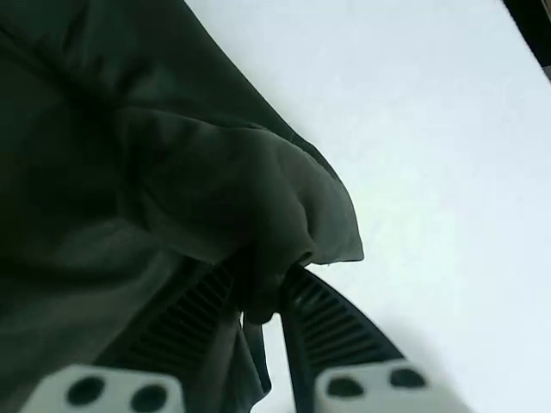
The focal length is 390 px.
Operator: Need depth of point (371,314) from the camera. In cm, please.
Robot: The camera is 24.4 cm from point (371,314).
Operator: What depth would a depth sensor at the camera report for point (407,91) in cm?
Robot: 25.2 cm from the camera.
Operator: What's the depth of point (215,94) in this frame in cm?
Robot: 19.2 cm, roughly.
